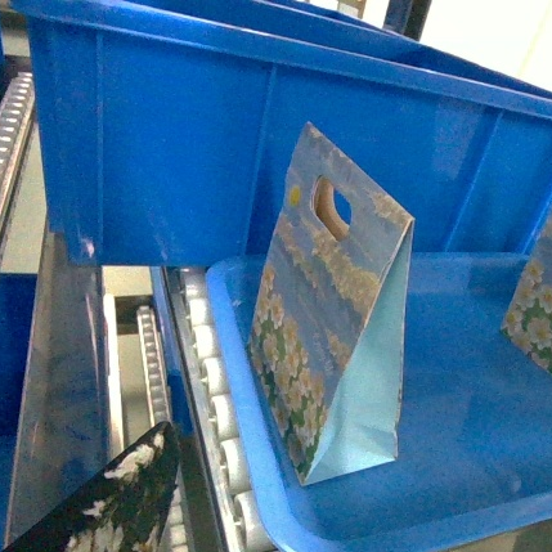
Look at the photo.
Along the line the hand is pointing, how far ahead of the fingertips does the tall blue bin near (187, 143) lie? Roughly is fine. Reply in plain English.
The along-axis distance from the fingertips to the tall blue bin near (187, 143) works out to 11 inches.

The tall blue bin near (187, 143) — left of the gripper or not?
yes

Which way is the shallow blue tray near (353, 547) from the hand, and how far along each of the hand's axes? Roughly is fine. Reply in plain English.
Along the gripper's own axes, the shallow blue tray near (353, 547) is offset from the fingertips by 0 inches to the left, 5 inches down and 3 inches forward.

